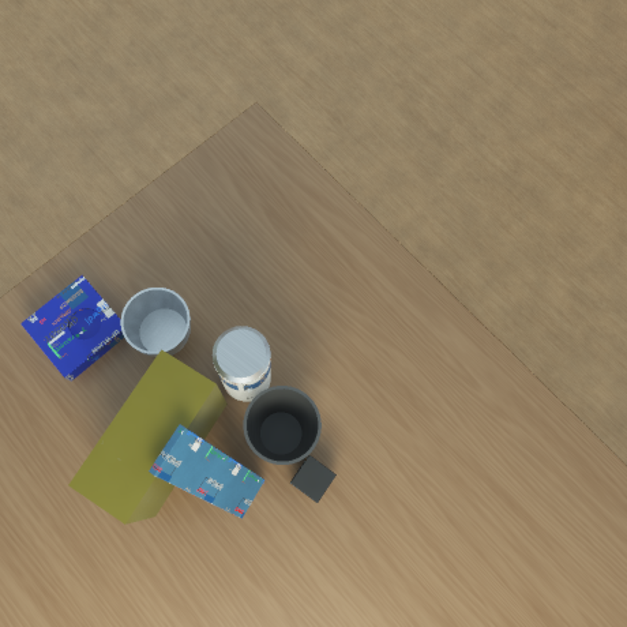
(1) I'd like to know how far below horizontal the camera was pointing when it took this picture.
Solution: 74°
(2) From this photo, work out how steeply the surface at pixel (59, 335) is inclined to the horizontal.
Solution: 0°
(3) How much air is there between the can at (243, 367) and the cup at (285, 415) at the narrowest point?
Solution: 8 mm
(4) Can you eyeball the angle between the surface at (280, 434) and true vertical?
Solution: 90°
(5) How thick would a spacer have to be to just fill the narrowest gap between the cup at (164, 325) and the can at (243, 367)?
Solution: 45 mm
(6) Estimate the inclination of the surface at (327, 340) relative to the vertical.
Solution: 90°
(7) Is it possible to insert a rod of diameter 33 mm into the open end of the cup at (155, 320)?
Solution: yep
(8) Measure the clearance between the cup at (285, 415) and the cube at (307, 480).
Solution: 8 mm
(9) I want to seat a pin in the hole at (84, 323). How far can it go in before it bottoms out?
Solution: 5 mm
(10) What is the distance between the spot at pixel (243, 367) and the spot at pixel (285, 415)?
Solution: 139 mm
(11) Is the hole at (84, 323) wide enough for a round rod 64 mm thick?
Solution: nope
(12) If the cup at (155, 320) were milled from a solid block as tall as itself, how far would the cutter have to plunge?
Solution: 50 mm
